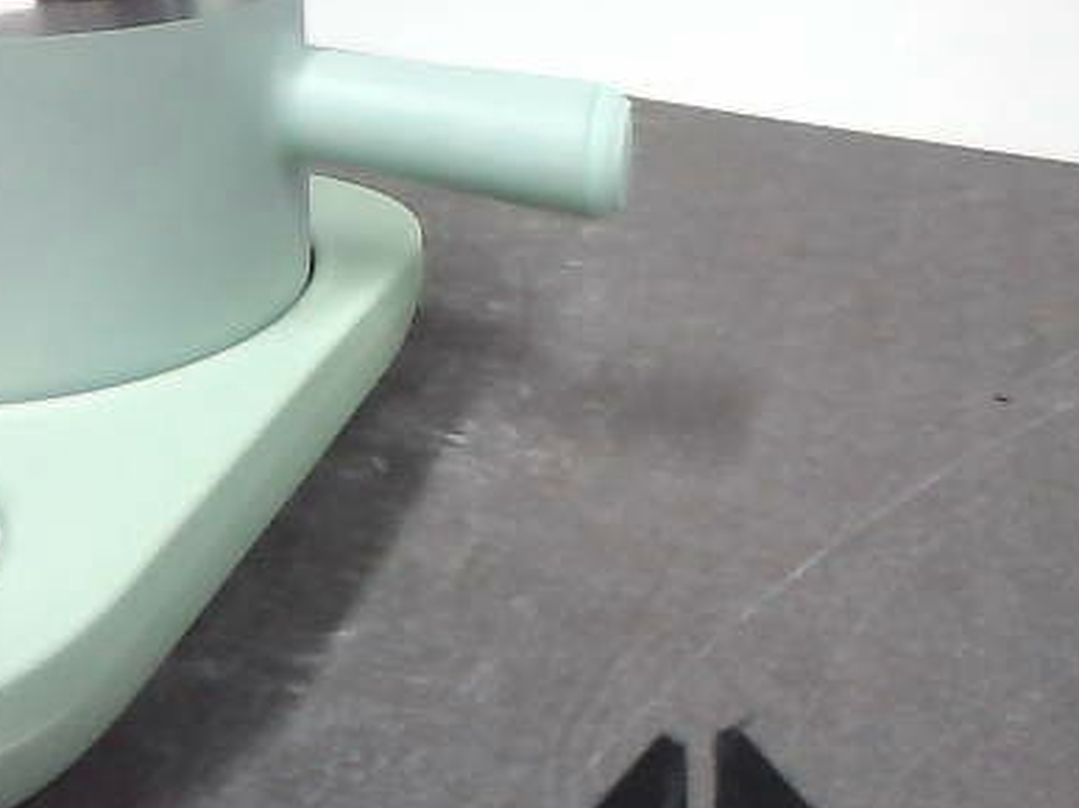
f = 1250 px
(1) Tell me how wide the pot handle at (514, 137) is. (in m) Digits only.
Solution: 0.027
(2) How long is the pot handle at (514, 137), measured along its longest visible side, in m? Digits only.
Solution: 0.081
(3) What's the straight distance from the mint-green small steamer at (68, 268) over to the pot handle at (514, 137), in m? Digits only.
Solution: 0.100
